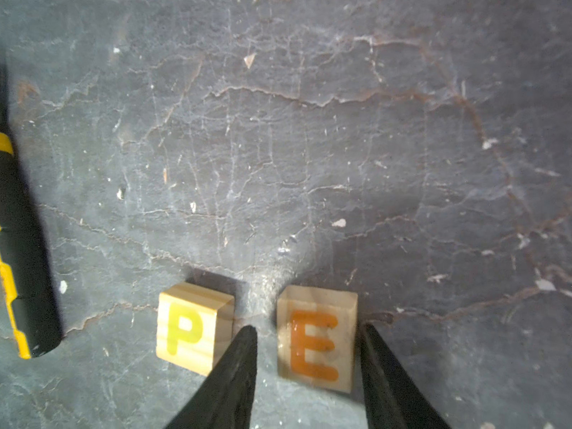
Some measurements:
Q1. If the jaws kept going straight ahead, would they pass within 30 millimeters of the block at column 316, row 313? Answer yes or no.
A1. yes

